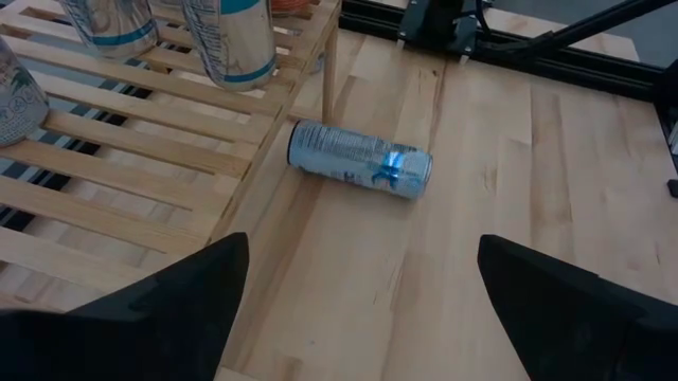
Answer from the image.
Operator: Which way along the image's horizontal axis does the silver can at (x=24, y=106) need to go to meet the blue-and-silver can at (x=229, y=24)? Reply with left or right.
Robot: right
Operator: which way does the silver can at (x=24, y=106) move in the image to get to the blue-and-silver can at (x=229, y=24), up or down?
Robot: up
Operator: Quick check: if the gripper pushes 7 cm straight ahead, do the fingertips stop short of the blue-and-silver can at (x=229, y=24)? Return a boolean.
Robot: true
